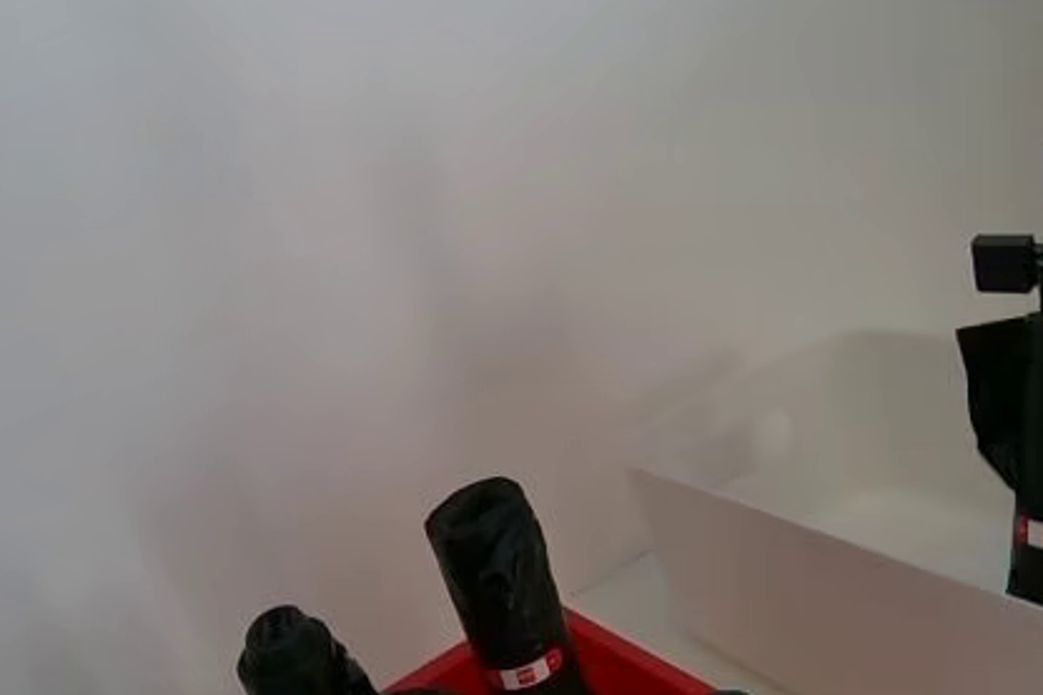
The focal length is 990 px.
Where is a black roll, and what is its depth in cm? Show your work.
Pixel: (485, 530)
Opposite edges: (482, 666), (566, 634)
Size in pixels = sqrt((566 - 482)^2 + (666 - 634)^2) = 90 px
True size ≈ 3.8 cm
Distance from the camera = focal length * true size / size in pixels = 990 * 3.8 / 90 = 41.8 cm
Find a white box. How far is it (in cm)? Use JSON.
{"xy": [823, 505], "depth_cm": 61.6}
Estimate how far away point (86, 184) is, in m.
0.45
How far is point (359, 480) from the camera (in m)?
0.55
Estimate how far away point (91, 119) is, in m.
0.45
